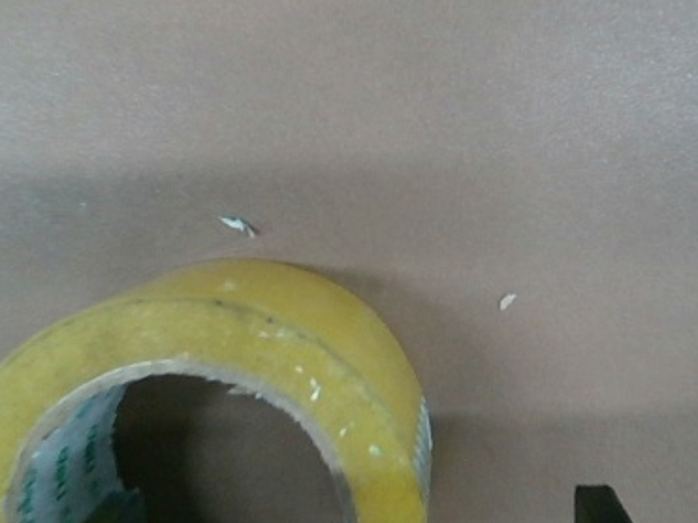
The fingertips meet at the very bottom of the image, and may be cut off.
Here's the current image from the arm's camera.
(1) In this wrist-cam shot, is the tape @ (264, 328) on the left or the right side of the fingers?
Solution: Left
